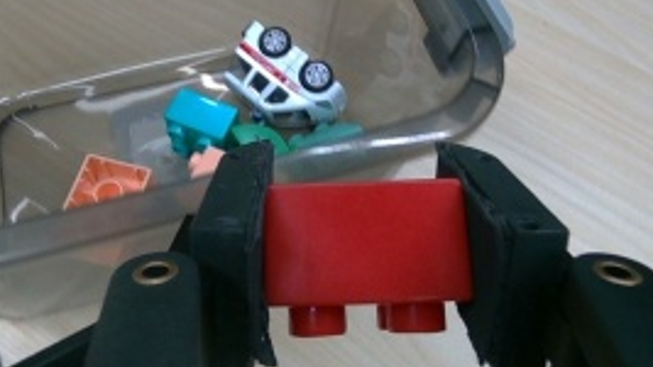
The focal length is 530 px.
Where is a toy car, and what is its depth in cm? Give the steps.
Position in the image: (287, 84)
Endpoints: (237, 48), (329, 121)
Span in pixels = √((329 − 237)² + (121 − 48)²) = 117 px
Actual span ≈ 6.0 cm
Distance from the camera = focal length × actual span / span in pixels = 530 × 6.0 / 117 = 27.2 cm
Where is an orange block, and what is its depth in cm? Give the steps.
Position in the image: (111, 179)
Endpoints: (74, 183), (146, 168)
Span in pixels = √((146 − 74)² + (183 − 168)²) = 74 px
Actual span ≈ 3.3 cm
Distance from the camera = focal length × actual span / span in pixels = 530 × 3.3 / 74 = 23.6 cm
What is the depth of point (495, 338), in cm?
7.8
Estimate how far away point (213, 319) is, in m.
0.076
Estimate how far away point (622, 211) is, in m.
0.296
